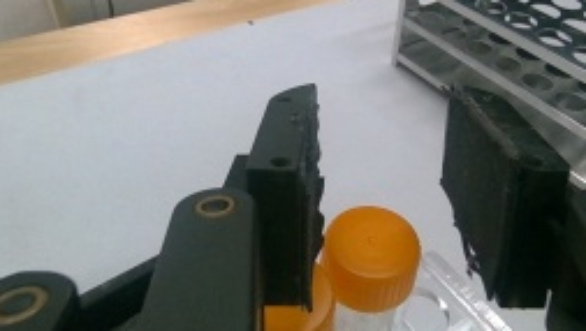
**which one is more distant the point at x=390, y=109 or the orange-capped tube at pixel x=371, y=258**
The point at x=390, y=109 is deeper.

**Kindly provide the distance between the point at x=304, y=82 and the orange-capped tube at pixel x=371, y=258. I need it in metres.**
About 0.267 m, straight-line.

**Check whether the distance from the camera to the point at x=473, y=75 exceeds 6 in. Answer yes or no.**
yes

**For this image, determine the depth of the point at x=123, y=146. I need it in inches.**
It's 12.2 in away.

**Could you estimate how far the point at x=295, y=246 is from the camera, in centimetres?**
Depth: 7.7 cm.

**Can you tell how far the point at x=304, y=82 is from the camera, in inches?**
Maybe 14.2 in.

